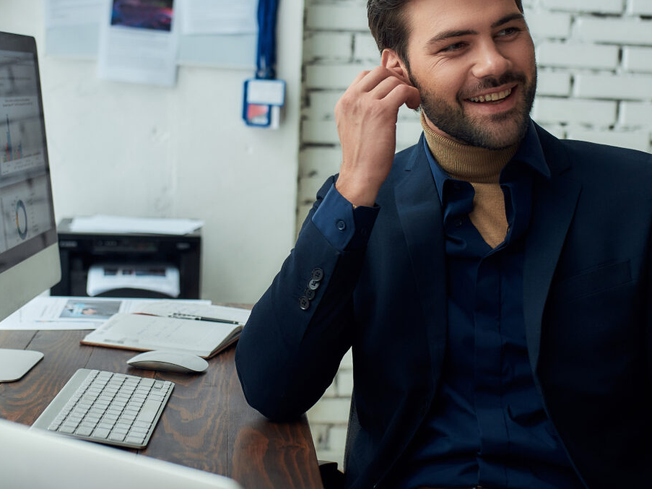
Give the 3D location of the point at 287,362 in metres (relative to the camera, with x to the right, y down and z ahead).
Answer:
(-0.06, 0.17, 1.14)

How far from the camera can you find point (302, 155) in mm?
2826

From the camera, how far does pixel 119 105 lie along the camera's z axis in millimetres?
2544

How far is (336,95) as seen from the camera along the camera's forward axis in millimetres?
2810

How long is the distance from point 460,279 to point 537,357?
17 cm

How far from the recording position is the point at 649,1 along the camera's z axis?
292 centimetres

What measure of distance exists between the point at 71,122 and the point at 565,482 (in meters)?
1.95

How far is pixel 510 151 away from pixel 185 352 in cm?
67

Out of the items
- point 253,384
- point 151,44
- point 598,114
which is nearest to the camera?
point 253,384

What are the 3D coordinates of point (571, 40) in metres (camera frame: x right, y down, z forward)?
(0.90, -0.75, 2.91)

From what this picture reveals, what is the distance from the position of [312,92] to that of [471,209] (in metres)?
1.60

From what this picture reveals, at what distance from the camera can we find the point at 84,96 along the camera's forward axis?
2.52 meters

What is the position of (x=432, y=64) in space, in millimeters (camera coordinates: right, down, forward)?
(176, -300, 1300)

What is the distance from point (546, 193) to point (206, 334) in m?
0.68

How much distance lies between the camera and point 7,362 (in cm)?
127

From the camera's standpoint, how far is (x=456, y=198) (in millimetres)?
1298

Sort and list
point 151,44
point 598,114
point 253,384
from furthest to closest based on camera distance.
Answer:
point 598,114, point 151,44, point 253,384

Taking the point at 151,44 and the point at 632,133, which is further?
the point at 632,133

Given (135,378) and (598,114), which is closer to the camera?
(135,378)

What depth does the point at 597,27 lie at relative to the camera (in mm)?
2910

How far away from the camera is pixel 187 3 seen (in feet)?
8.34

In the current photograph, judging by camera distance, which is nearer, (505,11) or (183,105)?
(505,11)

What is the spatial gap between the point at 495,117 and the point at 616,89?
1.91 m
